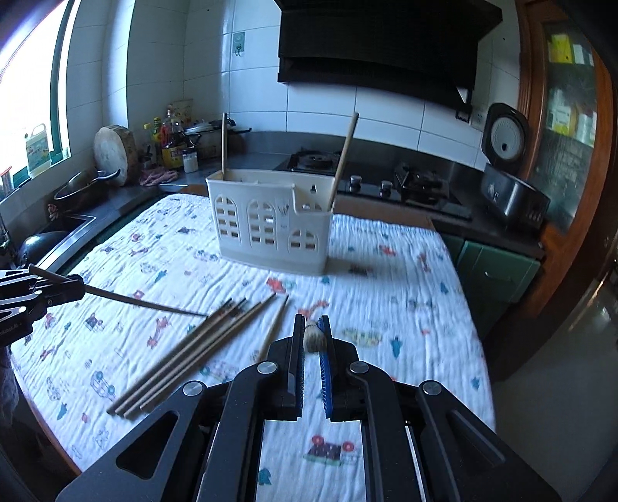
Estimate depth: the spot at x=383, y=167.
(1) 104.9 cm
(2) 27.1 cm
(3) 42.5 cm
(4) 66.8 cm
(1)
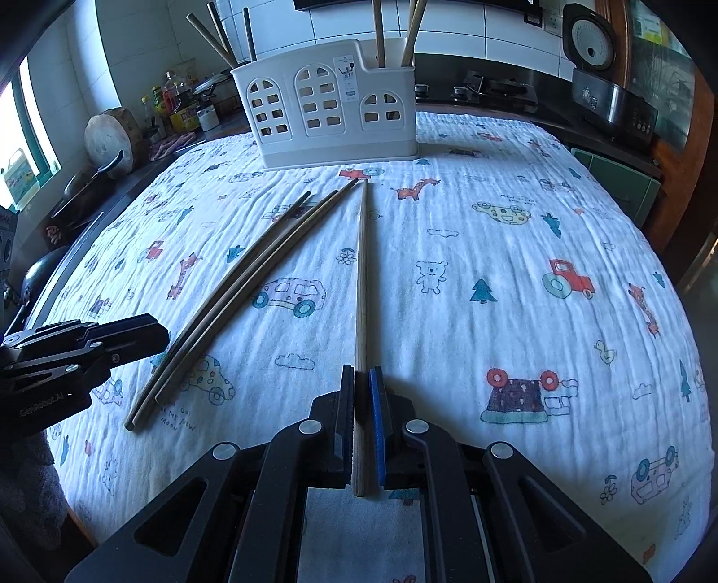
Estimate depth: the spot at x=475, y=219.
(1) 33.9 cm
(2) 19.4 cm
(2)
